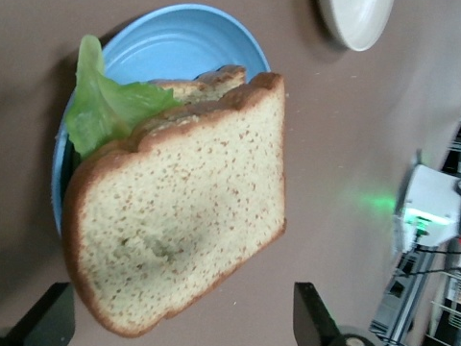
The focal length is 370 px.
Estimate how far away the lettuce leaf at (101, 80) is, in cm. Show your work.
Actual span ~ 4.8 cm
Edge pixels: (80, 45), (131, 132)
Apparent span = sqrt((131 - 80)**2 + (132 - 45)**2) = 101 px
Distance from the camera = focal length * actual span / apparent span = 370 * 4.8 / 101 = 17.6 cm
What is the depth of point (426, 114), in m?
0.90
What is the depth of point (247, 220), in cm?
23.0
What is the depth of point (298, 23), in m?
0.37
